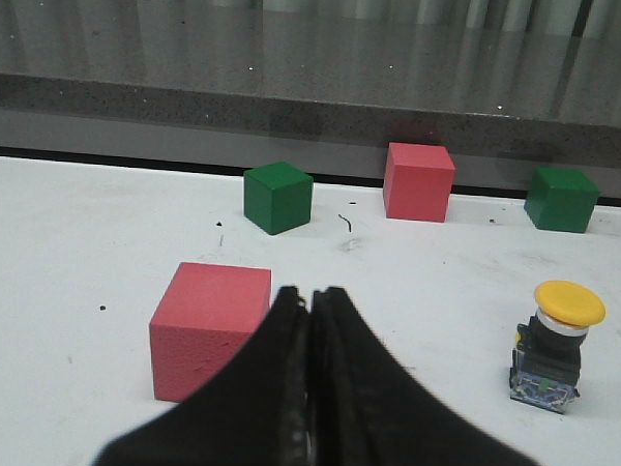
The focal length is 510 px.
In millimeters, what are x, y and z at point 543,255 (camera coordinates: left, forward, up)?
(-219, 478, -21)

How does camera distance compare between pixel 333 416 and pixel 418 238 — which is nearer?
pixel 333 416

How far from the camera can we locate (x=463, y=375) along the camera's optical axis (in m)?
0.34

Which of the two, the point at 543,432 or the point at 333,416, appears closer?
the point at 333,416

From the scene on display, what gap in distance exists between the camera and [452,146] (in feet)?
1.81

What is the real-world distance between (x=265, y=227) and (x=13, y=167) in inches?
11.95

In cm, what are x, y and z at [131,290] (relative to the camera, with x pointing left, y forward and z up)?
(13.7, 39.5, -4.4)

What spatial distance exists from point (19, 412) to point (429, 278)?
1.004 ft

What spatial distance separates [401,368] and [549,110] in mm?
564

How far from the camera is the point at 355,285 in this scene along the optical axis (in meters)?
0.42

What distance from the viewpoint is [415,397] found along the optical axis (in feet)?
0.25

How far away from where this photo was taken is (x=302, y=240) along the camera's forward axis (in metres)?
0.47

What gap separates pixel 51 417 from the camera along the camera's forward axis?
0.29 metres

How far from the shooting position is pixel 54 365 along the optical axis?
1.073 feet

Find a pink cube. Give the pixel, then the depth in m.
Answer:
[211,330], 0.276 m

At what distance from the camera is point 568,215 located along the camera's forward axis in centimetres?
50.8

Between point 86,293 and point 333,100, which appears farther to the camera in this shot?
point 333,100

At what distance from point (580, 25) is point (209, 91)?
0.94 meters
